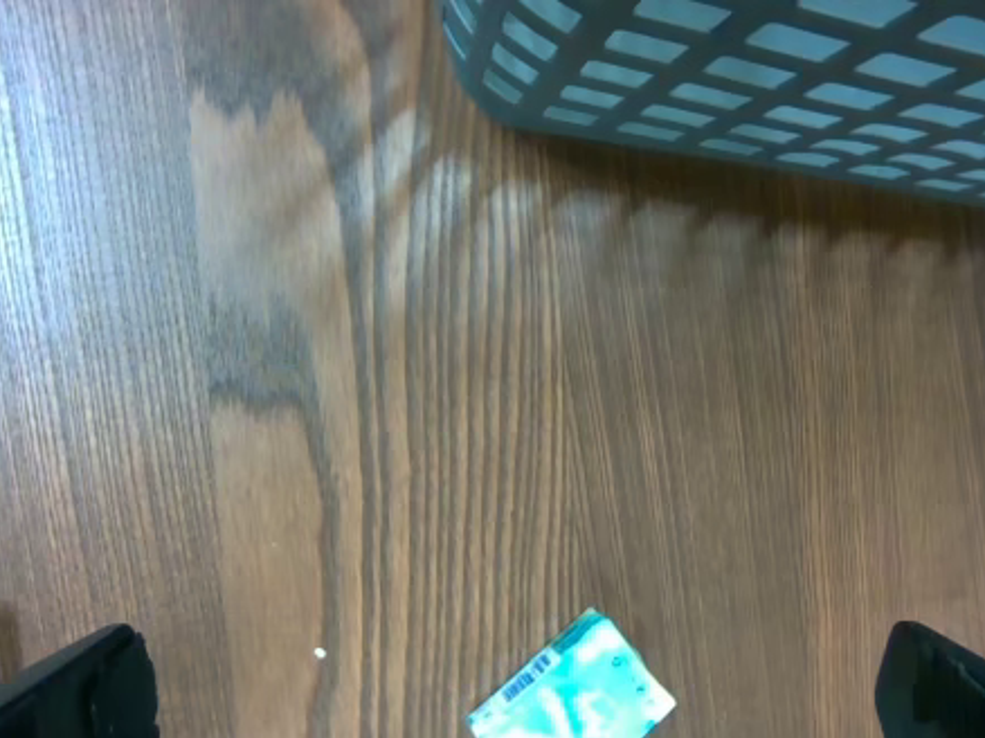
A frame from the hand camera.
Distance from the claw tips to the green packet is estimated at nine inches.
